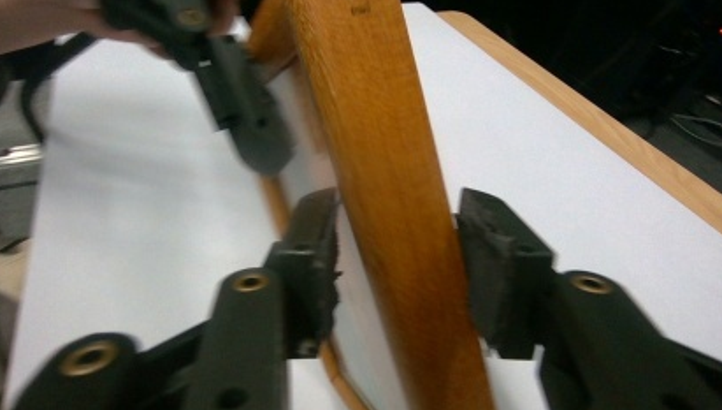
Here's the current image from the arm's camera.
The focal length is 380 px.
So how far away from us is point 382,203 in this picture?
9.0 cm.
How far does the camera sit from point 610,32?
125.3 cm.
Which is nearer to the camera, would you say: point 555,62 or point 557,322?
Point 557,322.
